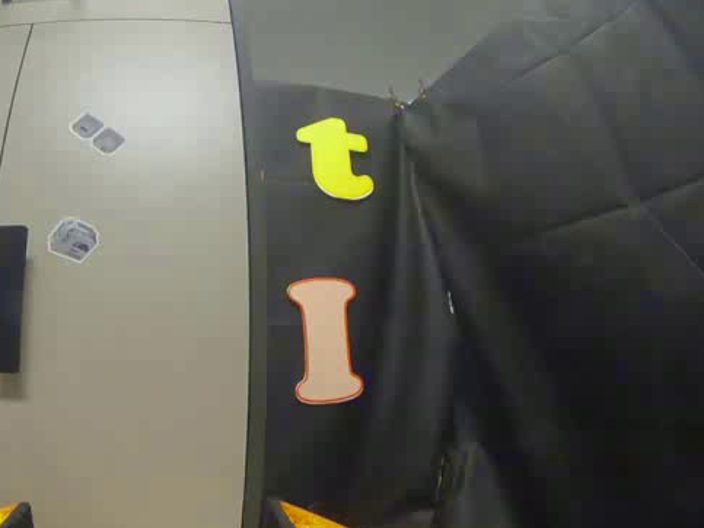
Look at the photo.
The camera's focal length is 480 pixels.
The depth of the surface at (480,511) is 83 cm.
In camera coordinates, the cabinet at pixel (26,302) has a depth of 33 cm.
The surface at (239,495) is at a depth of 36 cm.
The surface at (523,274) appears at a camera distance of 87 cm.
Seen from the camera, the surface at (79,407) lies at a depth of 32 cm.
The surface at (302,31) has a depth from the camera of 150 cm.
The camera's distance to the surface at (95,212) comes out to 37 cm.
